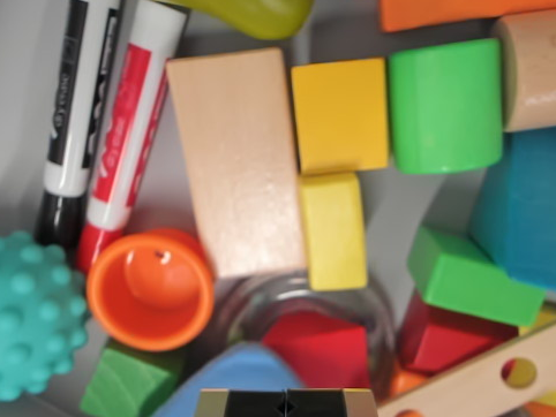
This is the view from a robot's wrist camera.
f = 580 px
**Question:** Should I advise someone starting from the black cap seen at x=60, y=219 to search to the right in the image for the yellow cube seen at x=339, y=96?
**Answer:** Yes

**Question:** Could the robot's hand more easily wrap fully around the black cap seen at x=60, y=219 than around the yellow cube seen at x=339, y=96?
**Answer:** Yes

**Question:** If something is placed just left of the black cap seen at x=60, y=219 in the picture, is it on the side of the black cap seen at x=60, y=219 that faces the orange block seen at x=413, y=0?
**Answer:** No

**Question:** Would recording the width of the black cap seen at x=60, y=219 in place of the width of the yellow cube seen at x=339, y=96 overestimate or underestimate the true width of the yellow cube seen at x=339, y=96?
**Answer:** Underestimate

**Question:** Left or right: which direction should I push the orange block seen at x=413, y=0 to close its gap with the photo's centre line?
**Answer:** Left

